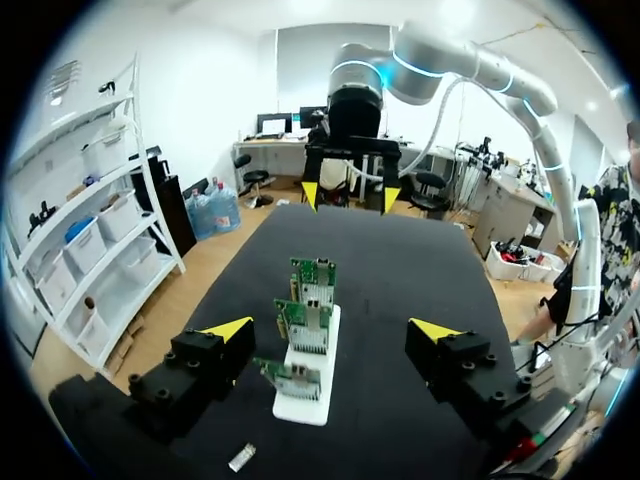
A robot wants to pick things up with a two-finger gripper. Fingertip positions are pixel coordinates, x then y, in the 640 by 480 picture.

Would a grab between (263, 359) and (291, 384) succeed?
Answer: No

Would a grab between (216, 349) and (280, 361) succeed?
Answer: No

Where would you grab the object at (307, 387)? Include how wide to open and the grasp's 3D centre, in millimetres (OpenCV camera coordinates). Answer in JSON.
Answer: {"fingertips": [[250, 369], [327, 379]], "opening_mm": 80, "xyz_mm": [-42, 132, 179]}

